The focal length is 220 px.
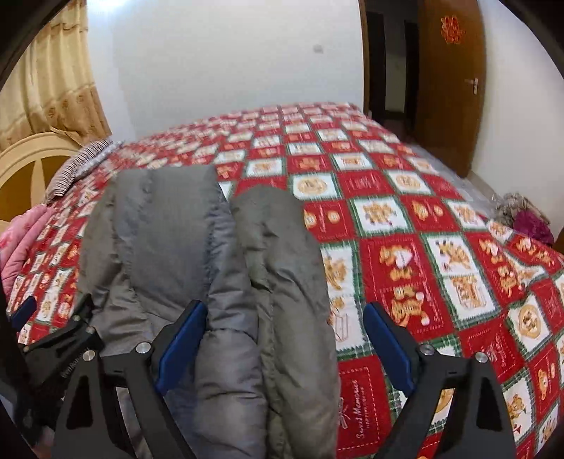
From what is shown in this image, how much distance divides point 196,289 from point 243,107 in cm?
212.8

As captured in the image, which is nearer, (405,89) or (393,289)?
(393,289)

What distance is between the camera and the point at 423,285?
214 mm

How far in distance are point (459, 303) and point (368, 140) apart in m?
0.491

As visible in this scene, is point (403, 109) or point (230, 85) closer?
point (230, 85)

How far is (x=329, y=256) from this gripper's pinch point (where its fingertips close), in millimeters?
150

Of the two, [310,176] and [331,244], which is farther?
[310,176]

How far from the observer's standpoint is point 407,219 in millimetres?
293

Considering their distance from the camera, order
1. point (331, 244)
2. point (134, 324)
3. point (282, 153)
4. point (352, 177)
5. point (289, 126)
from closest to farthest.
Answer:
point (134, 324) < point (331, 244) < point (352, 177) < point (282, 153) < point (289, 126)

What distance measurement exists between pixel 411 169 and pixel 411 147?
2.335 m

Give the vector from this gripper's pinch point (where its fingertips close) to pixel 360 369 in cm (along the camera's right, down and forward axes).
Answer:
(7.1, 8.2, 3.9)

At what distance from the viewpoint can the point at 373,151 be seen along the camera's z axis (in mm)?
464

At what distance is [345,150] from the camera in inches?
18.83

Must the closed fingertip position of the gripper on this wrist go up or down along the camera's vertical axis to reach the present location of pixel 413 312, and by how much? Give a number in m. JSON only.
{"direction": "down", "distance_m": 0.039}

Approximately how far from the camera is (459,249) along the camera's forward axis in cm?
23.9

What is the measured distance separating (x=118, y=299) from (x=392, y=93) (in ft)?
14.118

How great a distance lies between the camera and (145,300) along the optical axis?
0.114 meters

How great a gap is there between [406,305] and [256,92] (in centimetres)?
209.7

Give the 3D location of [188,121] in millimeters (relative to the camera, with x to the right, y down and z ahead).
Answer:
(-952, -1212, 1789)

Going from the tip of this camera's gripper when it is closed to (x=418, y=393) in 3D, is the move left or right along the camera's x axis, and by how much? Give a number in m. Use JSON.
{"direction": "right", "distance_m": 0.038}

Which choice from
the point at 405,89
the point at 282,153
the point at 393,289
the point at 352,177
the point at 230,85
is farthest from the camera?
the point at 405,89

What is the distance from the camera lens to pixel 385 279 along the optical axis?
0.231 meters

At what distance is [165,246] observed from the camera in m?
0.114

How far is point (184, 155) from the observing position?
60.9cm

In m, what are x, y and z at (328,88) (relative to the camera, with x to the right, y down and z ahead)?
(0.428, -1.451, 1.643)

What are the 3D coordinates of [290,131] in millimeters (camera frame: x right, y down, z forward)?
(25, -347, 622)

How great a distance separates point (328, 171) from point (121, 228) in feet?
1.239
